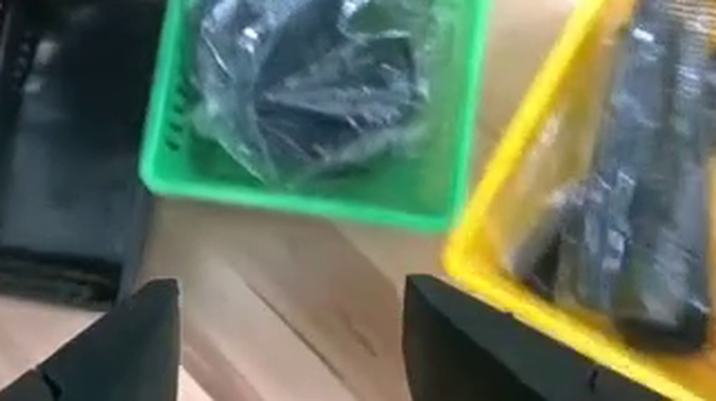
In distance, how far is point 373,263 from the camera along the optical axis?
1.002ft

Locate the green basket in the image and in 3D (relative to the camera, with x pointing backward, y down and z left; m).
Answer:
[458, 45], at (-0.265, -0.055, -0.034)

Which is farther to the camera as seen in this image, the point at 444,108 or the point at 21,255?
the point at 21,255

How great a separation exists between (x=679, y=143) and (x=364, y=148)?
0.367ft

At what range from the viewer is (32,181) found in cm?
30.9

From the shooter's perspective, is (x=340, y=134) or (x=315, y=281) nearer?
(x=340, y=134)

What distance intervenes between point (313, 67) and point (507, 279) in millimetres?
109

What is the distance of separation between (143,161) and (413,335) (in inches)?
6.86

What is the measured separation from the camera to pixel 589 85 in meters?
0.287

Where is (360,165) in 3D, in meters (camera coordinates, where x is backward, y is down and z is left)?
(-0.280, -0.013, 0.000)

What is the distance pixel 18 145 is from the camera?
31.1cm

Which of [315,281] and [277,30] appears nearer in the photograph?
[277,30]

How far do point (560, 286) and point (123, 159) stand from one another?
18.6cm

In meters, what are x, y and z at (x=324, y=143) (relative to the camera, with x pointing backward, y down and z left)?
(-0.274, -0.021, 0.014)

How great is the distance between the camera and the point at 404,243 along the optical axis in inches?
12.01

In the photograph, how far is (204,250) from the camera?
306 millimetres

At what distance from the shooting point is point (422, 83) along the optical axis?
0.283 meters

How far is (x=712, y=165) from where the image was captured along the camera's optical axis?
29.5cm
